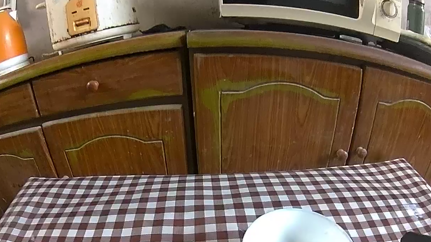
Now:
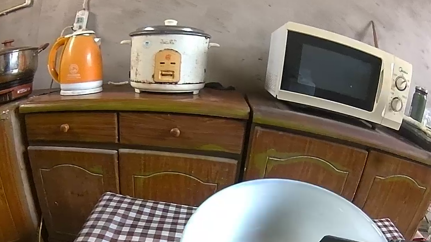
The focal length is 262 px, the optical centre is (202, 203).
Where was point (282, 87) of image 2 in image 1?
[226, 0]
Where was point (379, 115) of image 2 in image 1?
[369, 22]
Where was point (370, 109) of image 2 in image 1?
[356, 16]
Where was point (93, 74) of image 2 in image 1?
[13, 50]
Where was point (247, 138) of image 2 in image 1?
[188, 72]
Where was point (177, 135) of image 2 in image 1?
[96, 88]
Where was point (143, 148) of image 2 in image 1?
[66, 115]
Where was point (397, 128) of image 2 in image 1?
[395, 39]
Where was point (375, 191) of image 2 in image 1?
[381, 123]
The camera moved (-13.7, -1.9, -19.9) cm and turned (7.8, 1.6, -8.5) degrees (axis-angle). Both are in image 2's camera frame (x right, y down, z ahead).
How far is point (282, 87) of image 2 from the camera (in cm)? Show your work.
Match in image 1: (226, 0)
Lens distortion: too large to triangulate
Estimated depth ~ 69.1 cm
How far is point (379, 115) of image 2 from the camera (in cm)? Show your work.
Match in image 1: (369, 22)
Lens distortion: too large to triangulate
Estimated depth ~ 67.1 cm
